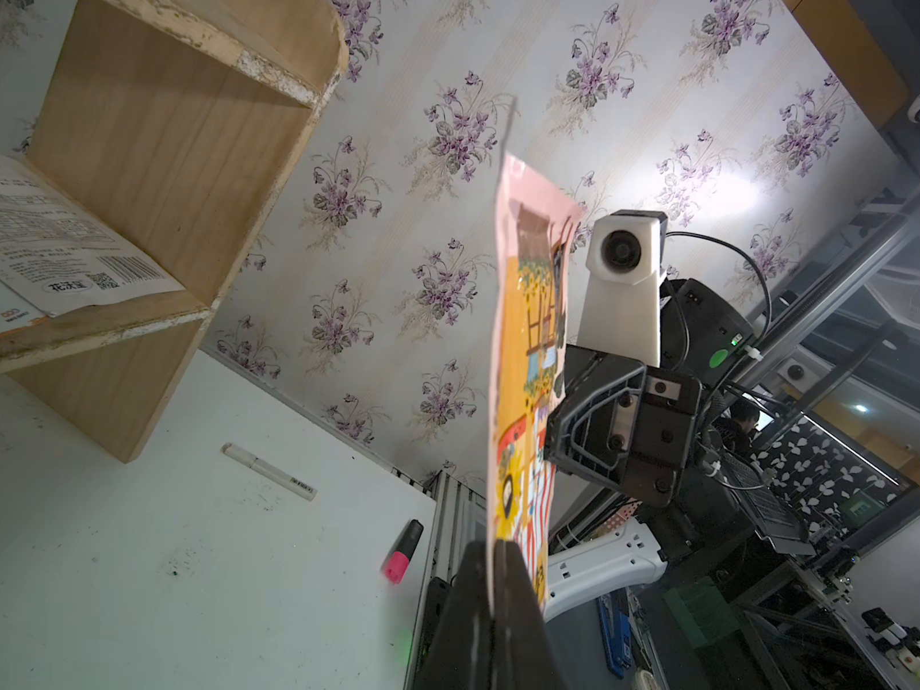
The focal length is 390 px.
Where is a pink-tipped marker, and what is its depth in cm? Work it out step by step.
Pixel: (407, 544)
Edges: (390, 581), (418, 521)
Span in pixels = sqrt((418 - 390)^2 + (581 - 521)^2) = 66 px
Real span: about 9.7 cm
Depth = focal length * real span / span in pixels = 390 * 9.7 / 66 = 57.3 cm
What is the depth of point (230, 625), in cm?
38.5
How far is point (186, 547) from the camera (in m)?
0.408
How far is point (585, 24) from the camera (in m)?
0.580
